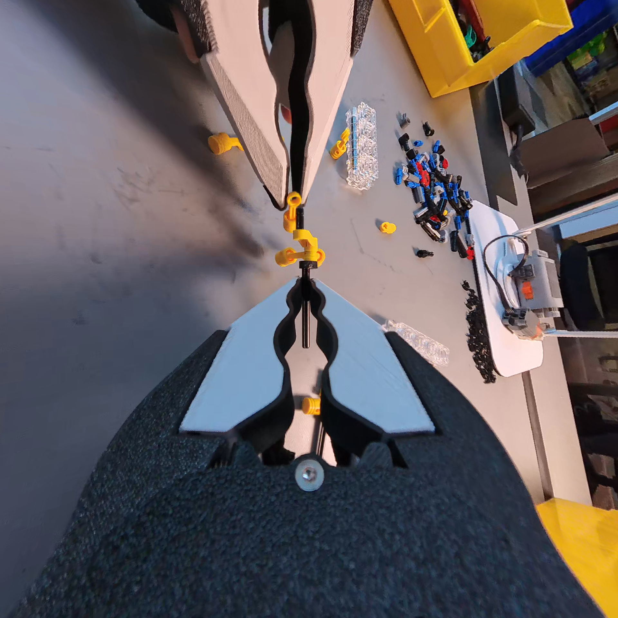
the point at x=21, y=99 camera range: 4in.
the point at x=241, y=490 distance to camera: 2in.
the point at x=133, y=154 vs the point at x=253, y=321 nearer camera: The point at x=253, y=321.
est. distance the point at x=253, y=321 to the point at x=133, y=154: 4in.
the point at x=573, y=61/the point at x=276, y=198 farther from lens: The point at x=573, y=61.
